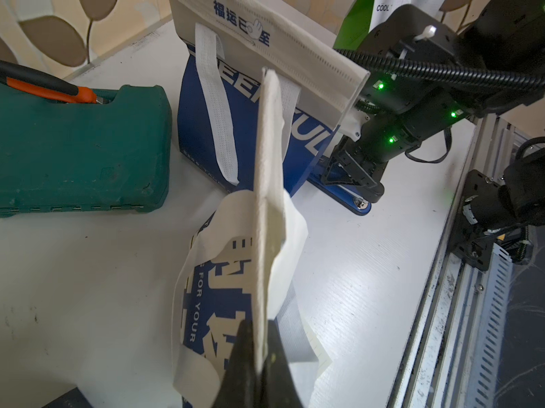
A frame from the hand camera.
point (238, 353) distance from lens (cm): 7.4
range to point (159, 375) (cm): 26.9
point (159, 162) vs point (261, 377) nearer: point (261, 377)
